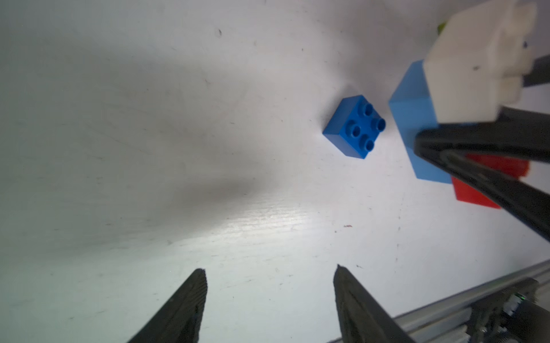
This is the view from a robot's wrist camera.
Find the light blue brick. Give the pixel, then the depth in millimeters.
(416, 118), 102 mm
Find a loose dark blue brick and give the pixel.
(354, 128)
